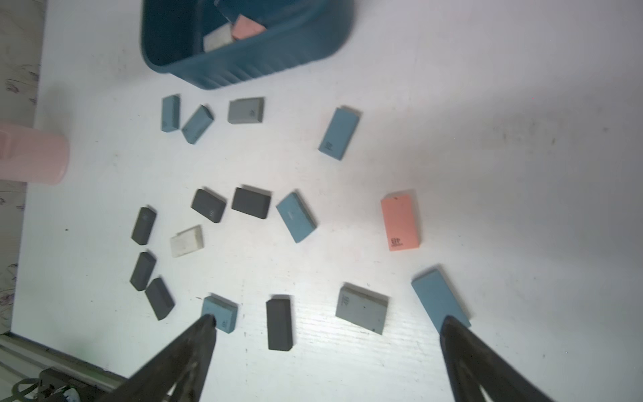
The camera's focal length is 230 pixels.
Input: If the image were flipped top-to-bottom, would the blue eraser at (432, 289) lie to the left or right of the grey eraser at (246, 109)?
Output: Right
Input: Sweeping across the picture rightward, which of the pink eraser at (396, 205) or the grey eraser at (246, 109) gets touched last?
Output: The pink eraser
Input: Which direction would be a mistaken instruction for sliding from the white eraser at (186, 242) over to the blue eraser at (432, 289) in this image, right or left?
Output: Left
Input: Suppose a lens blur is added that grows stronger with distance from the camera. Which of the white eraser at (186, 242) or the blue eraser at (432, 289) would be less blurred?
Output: The blue eraser
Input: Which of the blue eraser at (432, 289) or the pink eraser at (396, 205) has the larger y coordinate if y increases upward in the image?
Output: The pink eraser
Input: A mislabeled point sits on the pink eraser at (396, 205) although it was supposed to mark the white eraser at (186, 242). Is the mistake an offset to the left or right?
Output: Right
